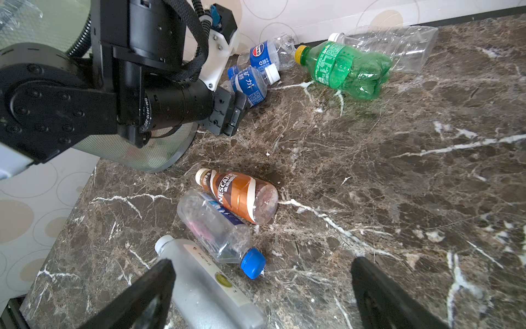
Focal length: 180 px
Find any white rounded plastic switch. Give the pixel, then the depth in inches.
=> I don't see any white rounded plastic switch in this image.
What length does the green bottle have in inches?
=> Around 6.2 in, longest side.
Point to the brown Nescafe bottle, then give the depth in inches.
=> (239,193), 10.0 in
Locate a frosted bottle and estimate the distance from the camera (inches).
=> (204,284), 9.6 in
